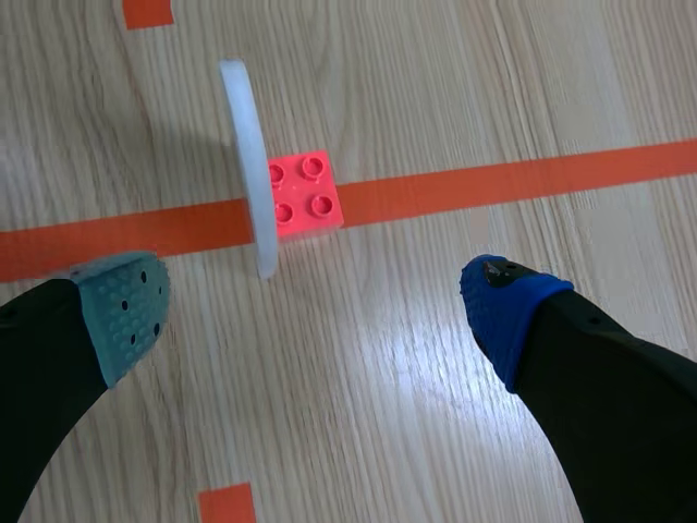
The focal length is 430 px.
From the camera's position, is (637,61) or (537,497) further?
(637,61)

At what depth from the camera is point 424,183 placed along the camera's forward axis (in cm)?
20.8

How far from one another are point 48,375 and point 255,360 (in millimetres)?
102

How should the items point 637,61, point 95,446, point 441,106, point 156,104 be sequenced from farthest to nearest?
1. point 637,61
2. point 441,106
3. point 156,104
4. point 95,446

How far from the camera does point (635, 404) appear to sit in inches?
2.62

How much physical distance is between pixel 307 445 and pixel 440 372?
68 millimetres

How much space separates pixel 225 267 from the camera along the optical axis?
183 millimetres

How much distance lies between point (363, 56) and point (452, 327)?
14.0 centimetres

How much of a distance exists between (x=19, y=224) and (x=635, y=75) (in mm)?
325

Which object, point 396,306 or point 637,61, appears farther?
point 637,61

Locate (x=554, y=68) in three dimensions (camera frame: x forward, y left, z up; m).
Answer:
(0.236, -0.112, 0.107)

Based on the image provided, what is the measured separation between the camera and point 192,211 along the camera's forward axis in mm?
182

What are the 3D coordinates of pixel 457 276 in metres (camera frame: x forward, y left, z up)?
(0.206, -0.050, -0.008)

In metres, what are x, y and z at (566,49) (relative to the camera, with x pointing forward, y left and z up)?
(0.240, -0.120, 0.119)

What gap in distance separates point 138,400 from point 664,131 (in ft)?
1.018

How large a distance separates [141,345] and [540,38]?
0.822ft

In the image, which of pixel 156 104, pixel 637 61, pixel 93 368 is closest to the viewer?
pixel 93 368

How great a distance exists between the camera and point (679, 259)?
238 millimetres

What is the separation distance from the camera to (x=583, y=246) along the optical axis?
0.225 m

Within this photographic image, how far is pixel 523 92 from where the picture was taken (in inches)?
9.01

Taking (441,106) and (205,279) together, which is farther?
(441,106)

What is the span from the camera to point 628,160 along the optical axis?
0.785 feet

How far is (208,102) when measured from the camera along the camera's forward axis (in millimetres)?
190
